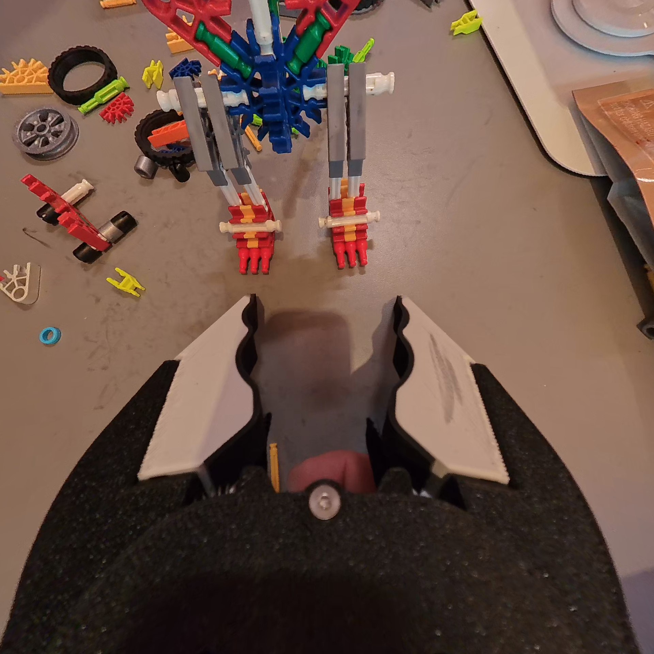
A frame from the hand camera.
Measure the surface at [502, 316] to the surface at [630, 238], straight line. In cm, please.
~8.7 centimeters
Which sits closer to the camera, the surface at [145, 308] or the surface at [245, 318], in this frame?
the surface at [245, 318]
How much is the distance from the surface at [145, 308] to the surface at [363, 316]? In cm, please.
~12.5 centimeters
